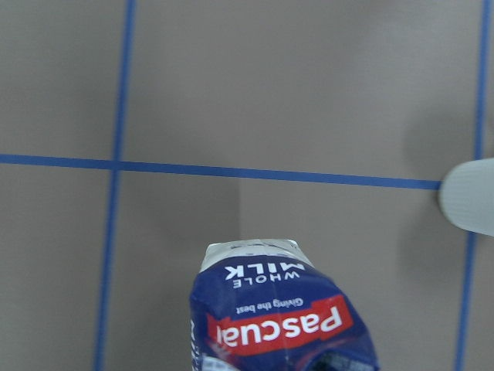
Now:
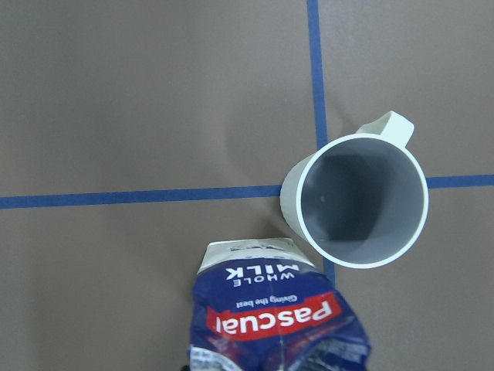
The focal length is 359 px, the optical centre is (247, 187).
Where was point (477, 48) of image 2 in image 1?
out of view
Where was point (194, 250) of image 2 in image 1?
[380, 224]
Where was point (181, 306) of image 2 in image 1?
[365, 265]
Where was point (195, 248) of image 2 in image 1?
[381, 223]
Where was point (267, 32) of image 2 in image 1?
[454, 60]
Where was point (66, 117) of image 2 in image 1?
[294, 112]
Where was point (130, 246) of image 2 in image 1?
[332, 215]
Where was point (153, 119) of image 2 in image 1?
[360, 120]
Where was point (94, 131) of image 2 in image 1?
[314, 125]
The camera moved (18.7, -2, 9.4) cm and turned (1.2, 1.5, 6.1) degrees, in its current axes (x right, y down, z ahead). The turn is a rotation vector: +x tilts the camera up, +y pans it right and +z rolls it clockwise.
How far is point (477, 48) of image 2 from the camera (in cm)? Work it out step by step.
In image 1: out of view, so can't triangulate
Depth by eye ≈ 32.1 cm
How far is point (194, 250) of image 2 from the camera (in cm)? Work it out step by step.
In image 1: (380, 224)
Lens distortion: small
Without the rotation = (380, 224) rotated by (-1.2, -1.5, -6.1) degrees = (373, 217)
Shift in x = 373 − 194 = 179 px
Pixels from centre = 373 − 247 = 126 px
Depth = (focal length × move right − pixels from centre × move ahead) ÷ shift = (359 × 18.7 − 126 × 9.4) ÷ 179 = (6713.3 − 1184.4) ÷ 179 = 5528.9 ÷ 179 = 30.9 cm
